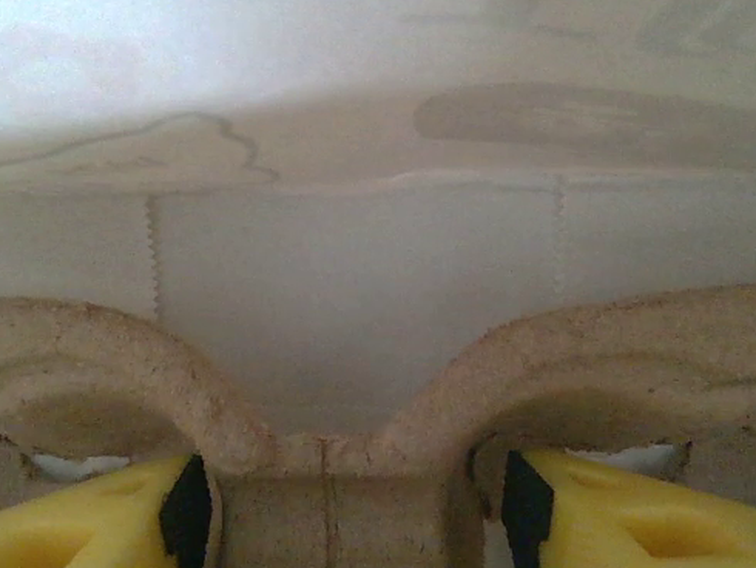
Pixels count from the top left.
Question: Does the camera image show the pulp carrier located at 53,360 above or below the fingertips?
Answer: above

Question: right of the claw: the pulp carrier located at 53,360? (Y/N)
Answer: N

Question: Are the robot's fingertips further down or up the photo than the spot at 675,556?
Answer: up

